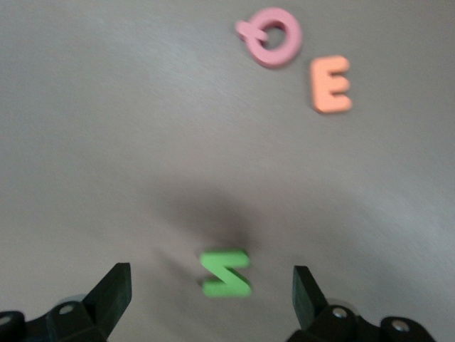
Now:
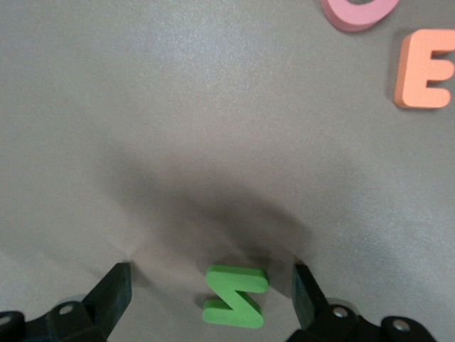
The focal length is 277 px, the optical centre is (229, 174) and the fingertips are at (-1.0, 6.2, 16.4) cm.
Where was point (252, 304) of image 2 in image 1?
[240, 277]
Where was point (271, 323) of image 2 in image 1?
[257, 291]
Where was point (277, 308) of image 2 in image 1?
[260, 277]
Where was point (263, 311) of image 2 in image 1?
[249, 281]
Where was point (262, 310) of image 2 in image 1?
[249, 281]
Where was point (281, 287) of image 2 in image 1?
[260, 261]
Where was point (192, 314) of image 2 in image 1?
[191, 288]
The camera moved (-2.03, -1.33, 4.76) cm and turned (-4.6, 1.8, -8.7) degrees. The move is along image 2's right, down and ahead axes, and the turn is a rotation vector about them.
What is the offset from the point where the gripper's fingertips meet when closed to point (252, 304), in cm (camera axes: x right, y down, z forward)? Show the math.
In image 1: (240, 277)
Lens distortion: small
With the camera's turn undone = (240, 277) rotated by (4.6, -1.8, 8.7) degrees = (218, 252)
Shift in y = 252 - 304 = -52 px
Pixels from centre = 252 - 174 = 78 px
Depth = (focal length × move down - pixels from centre × move ahead) / shift = (277 × (-1.33) - 78 × 4.76) / (-52) = (-368.41 - 371.28) / (-52) = -739.69 / (-52) = 14.2 cm
Right of the camera = (x - centre x) × depth / focal length = (252 - 229) × 14.2 / 277 = 1.2 cm
Down from the camera = (y - centre y) × depth / focal length = (304 - 174) × 14.2 / 277 = 6.7 cm
Offset = (right, down, depth) - fingertips = (1.2, 6.7, 14.2) - (-1.0, 6.2, 16.4) = (2.2, 0.5, -2.2) cm
Between the fingers? maybe
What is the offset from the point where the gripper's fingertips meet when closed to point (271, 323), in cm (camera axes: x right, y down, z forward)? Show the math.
In image 1: (257, 291)
Lens distortion: small
With the camera's turn undone = (257, 291) rotated by (4.6, -1.8, 8.7) degrees = (232, 268)
Shift in y = 268 - 323 = -55 px
Pixels from centre = 268 - 174 = 94 px
Depth = (focal length × move down - pixels from centre × move ahead) / shift = (277 × (-1.33) - 94 × 4.76) / (-55) = (-368.41 - 447.44) / (-55) = -815.85 / (-55) = 14.8 cm
Right of the camera = (x - centre x) × depth / focal length = (271 - 229) × 14.8 / 277 = 2.2 cm
Down from the camera = (y - centre y) × depth / focal length = (323 - 174) × 14.8 / 277 = 8.0 cm
Offset = (right, down, depth) - fingertips = (2.2, 8.0, 14.8) - (-1.0, 6.2, 16.4) = (3.2, 1.8, -1.6) cm
Between the fingers? maybe
